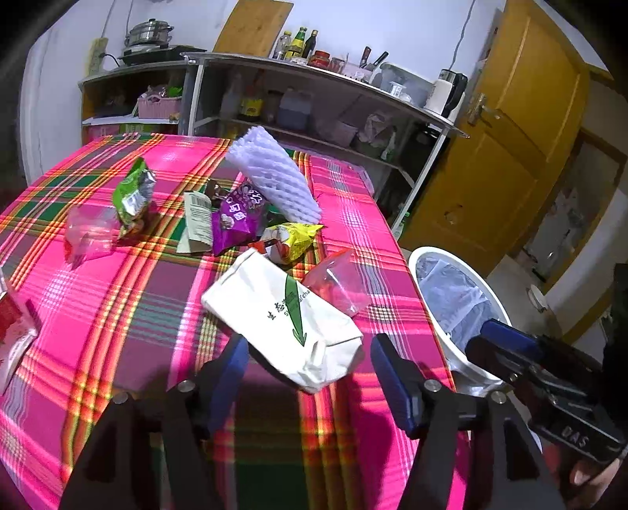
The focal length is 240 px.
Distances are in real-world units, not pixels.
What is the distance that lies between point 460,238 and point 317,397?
1.419 metres

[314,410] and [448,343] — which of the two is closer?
[314,410]

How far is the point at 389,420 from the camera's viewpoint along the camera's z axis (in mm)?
129

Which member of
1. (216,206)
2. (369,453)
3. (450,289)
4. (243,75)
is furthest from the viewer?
(243,75)

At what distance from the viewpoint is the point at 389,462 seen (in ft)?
0.352

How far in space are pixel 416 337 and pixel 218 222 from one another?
19.5cm

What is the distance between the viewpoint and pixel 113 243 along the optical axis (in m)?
0.158

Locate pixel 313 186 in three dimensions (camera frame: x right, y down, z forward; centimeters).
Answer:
(0.2, -12.6, 32.9)

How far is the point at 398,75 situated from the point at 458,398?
1.223 metres

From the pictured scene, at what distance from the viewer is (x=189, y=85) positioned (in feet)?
2.059

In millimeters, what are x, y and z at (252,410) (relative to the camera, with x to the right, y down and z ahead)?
(-32, 75, 114)

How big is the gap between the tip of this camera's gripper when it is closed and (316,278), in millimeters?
42

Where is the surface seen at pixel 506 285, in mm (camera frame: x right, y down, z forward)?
(1617, 95, 1520)

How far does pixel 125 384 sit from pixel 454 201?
4.487 feet

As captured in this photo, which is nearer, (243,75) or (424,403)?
(424,403)

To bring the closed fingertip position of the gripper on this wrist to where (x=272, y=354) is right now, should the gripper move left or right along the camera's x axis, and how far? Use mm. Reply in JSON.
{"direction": "left", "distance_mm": 20}

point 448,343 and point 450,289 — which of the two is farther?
point 450,289

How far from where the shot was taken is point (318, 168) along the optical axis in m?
0.390

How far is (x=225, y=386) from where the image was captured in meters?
0.082

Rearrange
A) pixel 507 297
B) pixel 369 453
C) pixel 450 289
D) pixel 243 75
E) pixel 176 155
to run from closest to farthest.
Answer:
pixel 369 453 → pixel 176 155 → pixel 450 289 → pixel 243 75 → pixel 507 297

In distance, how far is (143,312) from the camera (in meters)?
0.132

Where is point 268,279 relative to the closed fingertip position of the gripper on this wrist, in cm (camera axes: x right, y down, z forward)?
(-2.4, -3.2, 0.3)

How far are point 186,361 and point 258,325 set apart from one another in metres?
0.051

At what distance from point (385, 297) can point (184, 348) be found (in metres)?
0.168

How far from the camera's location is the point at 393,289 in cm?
22.1

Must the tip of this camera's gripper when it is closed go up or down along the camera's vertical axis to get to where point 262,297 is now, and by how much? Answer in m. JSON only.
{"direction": "up", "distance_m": 0.022}

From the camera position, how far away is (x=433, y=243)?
1250 mm
